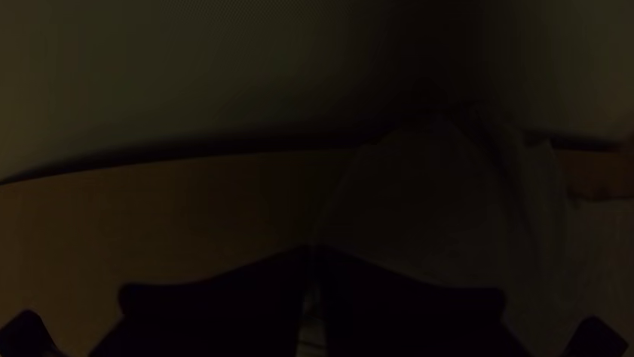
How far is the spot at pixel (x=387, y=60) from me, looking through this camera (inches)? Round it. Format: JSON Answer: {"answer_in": 6}
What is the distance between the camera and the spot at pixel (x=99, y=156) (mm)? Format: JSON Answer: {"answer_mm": 152}
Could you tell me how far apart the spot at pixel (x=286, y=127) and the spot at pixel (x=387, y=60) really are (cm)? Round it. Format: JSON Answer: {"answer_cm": 8}
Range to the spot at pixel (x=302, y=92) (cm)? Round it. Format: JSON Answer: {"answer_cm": 15}
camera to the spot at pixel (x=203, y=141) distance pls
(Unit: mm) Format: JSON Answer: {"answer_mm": 165}
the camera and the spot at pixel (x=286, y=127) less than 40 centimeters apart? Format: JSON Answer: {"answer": true}
